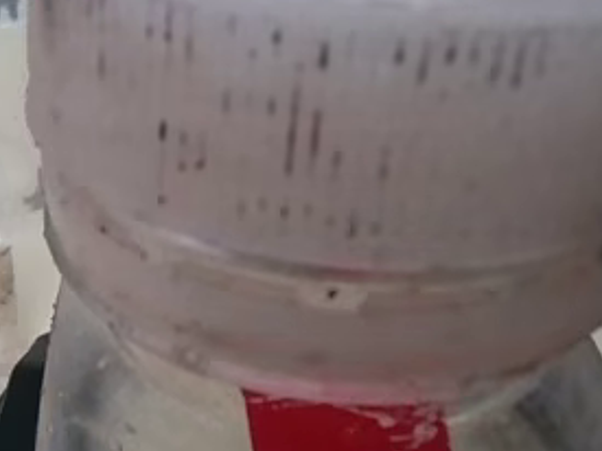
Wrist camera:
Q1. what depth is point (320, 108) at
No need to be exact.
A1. 60 mm

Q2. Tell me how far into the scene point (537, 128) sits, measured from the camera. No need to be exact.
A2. 62 mm

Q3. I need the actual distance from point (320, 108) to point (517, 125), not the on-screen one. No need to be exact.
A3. 14 mm

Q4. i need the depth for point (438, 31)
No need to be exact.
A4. 59 mm

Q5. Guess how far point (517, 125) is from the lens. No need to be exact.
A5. 62 mm

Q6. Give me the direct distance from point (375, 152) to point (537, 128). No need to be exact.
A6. 11 mm

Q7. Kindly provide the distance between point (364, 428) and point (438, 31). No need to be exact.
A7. 27 mm

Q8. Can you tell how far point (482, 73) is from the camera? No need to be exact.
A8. 60 mm

